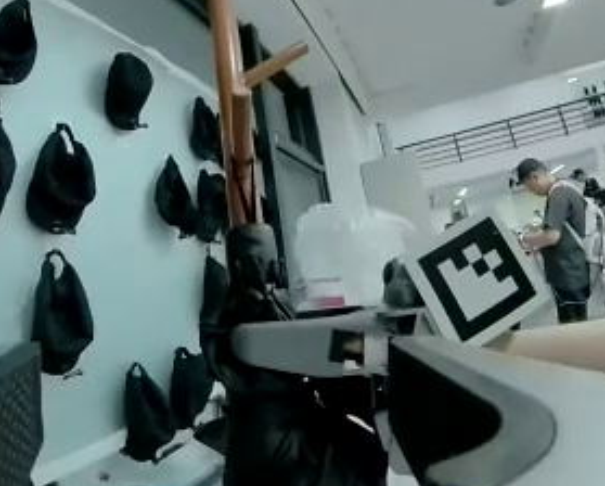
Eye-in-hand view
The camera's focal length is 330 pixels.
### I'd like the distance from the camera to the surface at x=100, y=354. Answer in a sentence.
The surface at x=100, y=354 appears at a camera distance of 699 millimeters.

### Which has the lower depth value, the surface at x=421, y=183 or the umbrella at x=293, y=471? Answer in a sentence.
Of the surface at x=421, y=183 and the umbrella at x=293, y=471, the shallower in depth is the umbrella at x=293, y=471.

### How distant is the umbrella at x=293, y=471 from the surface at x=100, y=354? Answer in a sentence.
Going straight from the surface at x=100, y=354 to the umbrella at x=293, y=471 covers 697 millimeters.

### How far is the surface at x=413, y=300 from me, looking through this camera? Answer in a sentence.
In this image, the depth of the surface at x=413, y=300 is roughly 191 millimeters.

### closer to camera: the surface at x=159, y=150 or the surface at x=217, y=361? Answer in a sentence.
From the camera's viewpoint, the closer of the surface at x=159, y=150 and the surface at x=217, y=361 is the surface at x=217, y=361.

